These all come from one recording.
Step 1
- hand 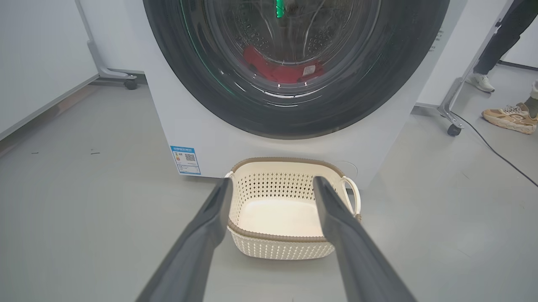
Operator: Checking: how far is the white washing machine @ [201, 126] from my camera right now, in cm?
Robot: 41.8
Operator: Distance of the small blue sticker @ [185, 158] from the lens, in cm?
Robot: 48.2
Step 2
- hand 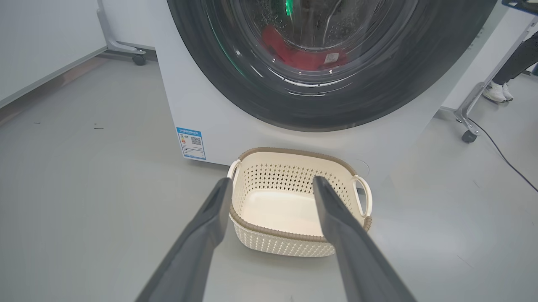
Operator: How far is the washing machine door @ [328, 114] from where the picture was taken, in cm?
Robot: 35.1
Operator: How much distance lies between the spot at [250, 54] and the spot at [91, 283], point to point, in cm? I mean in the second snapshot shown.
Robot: 45.0
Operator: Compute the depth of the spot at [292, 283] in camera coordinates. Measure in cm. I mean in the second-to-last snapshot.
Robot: 38.3
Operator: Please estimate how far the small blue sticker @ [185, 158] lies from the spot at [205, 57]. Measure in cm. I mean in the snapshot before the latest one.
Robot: 25.4
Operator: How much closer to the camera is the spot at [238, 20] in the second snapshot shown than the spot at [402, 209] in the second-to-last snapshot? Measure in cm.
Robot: 24.3
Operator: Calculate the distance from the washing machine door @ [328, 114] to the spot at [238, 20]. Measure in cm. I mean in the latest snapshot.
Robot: 20.2
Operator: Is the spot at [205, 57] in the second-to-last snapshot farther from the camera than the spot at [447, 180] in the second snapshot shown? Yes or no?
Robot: No.
